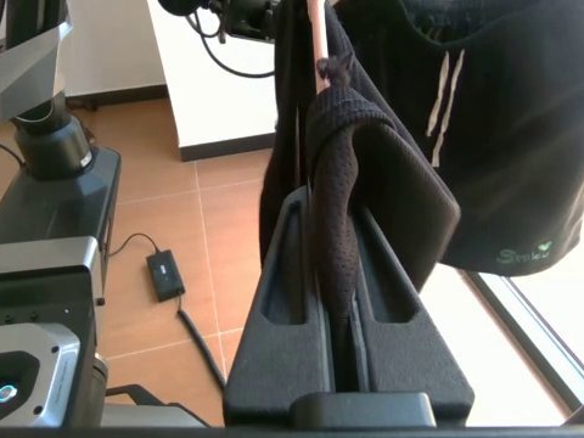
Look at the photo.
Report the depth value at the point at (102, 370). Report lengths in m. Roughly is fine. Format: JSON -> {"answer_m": 0.50}
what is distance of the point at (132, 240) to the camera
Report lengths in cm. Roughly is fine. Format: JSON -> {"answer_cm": 166}
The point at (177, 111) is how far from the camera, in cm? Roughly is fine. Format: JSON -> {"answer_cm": 197}
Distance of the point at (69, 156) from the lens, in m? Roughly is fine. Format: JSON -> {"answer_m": 0.55}
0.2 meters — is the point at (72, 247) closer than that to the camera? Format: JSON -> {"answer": false}
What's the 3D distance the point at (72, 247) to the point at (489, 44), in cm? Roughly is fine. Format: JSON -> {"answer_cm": 60}
